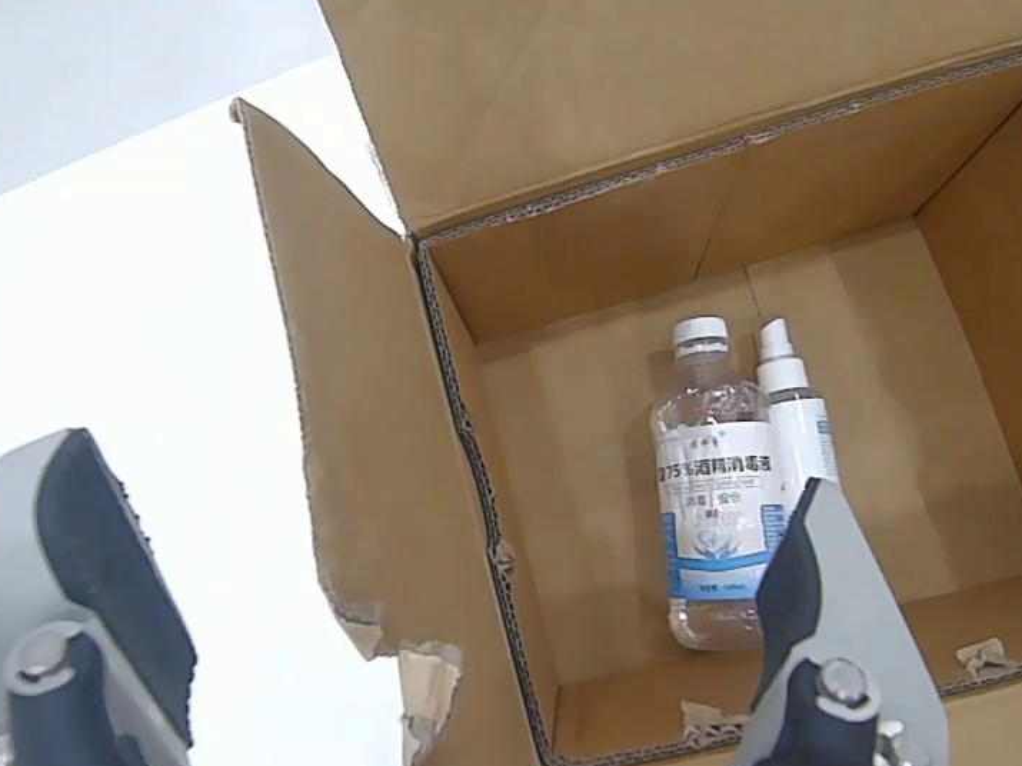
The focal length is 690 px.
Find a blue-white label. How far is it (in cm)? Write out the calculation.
Pixel: (721, 478)
Edges: (714, 425), (732, 599)
Size in pixels = √((732 − 714)² + (599 − 425)²) = 175 px
Actual size ≈ 9.1 cm
Depth = focal length × actual size / size in pixels = 690 × 9.1 / 175 = 35.9 cm
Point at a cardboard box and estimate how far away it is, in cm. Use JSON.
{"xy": [752, 37], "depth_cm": 26.1}
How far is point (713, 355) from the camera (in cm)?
38.7
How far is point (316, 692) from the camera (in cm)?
44.2
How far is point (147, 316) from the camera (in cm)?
49.8
